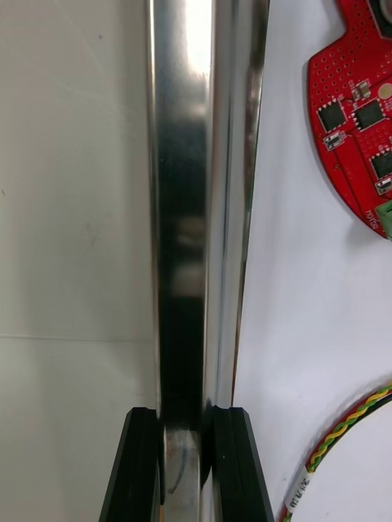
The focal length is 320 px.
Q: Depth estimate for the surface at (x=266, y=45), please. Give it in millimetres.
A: approx. 80 mm
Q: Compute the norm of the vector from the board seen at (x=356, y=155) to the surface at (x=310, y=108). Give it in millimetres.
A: approx. 17 mm
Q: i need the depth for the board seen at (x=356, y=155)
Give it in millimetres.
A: approx. 83 mm
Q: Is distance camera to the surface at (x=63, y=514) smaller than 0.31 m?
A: yes
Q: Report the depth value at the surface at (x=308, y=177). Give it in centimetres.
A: approx. 8.9 cm
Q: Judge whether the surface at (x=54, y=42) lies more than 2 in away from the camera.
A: yes
